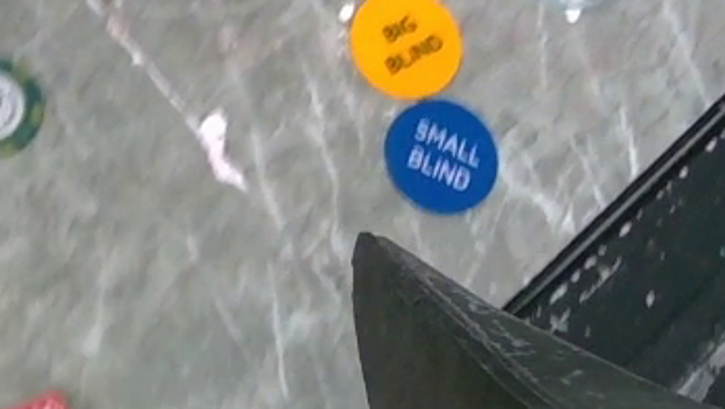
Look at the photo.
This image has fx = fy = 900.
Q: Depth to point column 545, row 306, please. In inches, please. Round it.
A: 15 inches.
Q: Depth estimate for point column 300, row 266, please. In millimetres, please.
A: 358 millimetres.
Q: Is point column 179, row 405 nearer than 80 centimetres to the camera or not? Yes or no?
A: Yes.
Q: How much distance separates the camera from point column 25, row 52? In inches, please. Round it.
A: 13 inches.
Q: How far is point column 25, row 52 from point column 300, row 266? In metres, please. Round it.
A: 0.14 metres.
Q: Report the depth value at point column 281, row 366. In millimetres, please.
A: 349 millimetres.
